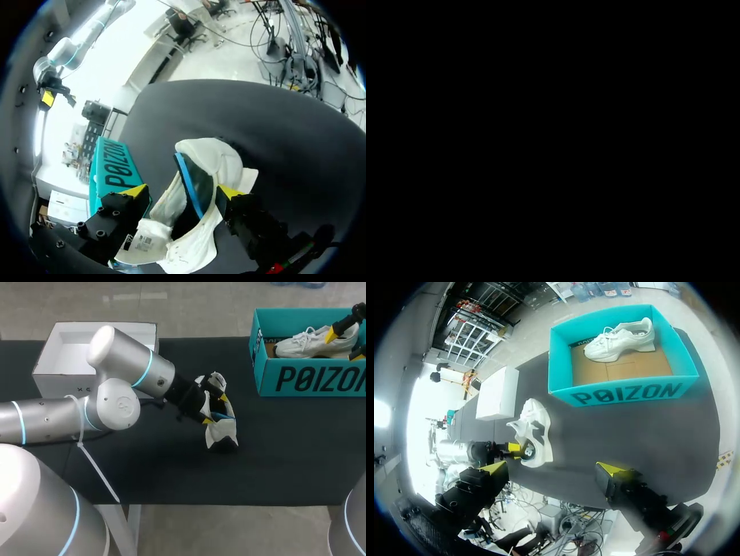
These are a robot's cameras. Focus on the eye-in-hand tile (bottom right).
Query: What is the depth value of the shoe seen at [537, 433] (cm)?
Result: 45.0 cm
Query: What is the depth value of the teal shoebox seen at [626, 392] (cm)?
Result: 26.1 cm
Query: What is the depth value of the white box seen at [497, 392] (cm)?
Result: 60.8 cm
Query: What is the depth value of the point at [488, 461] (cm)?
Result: 35.4 cm
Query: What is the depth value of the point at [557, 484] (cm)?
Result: 44.1 cm
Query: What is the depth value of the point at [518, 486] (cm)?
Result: 166.5 cm
